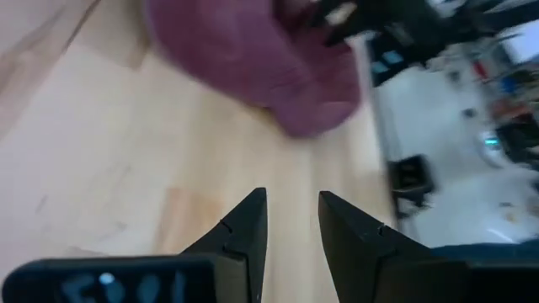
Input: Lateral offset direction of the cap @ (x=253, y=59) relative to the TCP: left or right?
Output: left
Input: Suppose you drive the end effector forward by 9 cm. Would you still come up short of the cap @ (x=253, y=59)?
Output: yes
